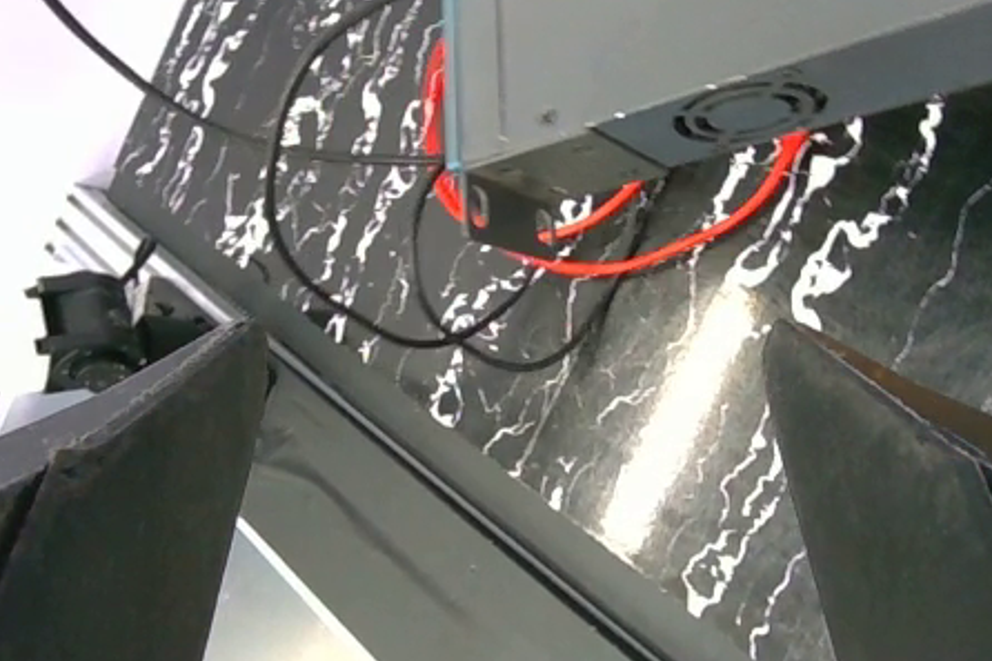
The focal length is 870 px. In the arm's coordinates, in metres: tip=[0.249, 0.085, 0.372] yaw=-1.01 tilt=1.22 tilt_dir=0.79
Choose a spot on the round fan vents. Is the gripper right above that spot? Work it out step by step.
Round fan vents: at (764, 105)
Where the gripper would land: (897, 427)
Gap right in the picture: about 0.028 m (as if seen from straight overhead; perspective puts the point's pixel left of the landing spot)
Gap up in the picture: about 0.062 m
Picture right, in the arm's axes = (cos(yaw), sin(yaw)) = (cos(-1.01), sin(-1.01)) = (0.532, -0.847)
Picture up, in the arm's axes = (-sin(yaw), cos(yaw)) = (0.847, 0.532)
Move = gap right * picture right + gap up * picture up = 0.028 * (0.532, -0.847) + 0.062 * (0.847, 0.532) = (0.067, 0.009) m
Goal = tip + move = (0.249, 0.085) + (0.067, 0.009) = (0.316, 0.094) m
Length of the move = sqrt(0.067^2 + 0.009^2) = 0.068 m
Lined up (within 0.02 m)? 0.068 >= 0.02, so no
